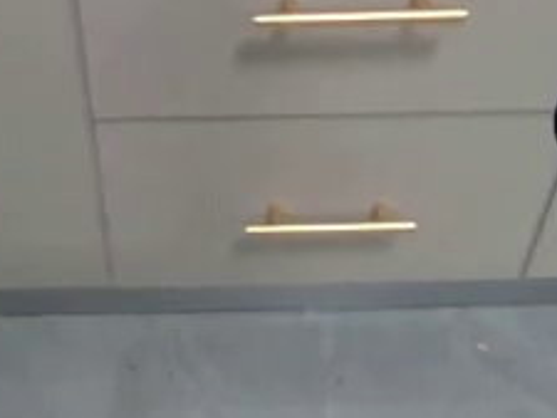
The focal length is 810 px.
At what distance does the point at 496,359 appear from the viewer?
33.88 inches

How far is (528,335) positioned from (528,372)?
0.04 m

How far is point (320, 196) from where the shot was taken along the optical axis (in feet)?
2.45

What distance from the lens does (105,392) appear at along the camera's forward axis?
81.5 centimetres

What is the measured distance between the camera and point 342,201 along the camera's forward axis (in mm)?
756

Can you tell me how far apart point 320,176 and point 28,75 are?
268 mm

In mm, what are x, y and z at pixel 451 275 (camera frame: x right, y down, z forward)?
(175, 66, 868)

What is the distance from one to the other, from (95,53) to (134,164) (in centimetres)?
12.5

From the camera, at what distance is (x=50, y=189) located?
28.06 inches

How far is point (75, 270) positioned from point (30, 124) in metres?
0.20

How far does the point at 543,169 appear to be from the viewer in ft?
2.45

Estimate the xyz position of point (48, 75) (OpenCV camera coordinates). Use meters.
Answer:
(-0.181, -0.105, 0.619)

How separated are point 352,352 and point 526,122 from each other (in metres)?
0.30

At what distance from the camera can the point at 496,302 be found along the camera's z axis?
35.47 inches

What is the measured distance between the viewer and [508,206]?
783mm

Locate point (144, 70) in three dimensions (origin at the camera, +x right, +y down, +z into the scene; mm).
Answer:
(-105, -109, 623)

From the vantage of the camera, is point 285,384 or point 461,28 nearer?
point 461,28

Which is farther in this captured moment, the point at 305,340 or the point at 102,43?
the point at 305,340

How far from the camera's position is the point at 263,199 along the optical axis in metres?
0.75

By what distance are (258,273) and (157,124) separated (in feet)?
0.76
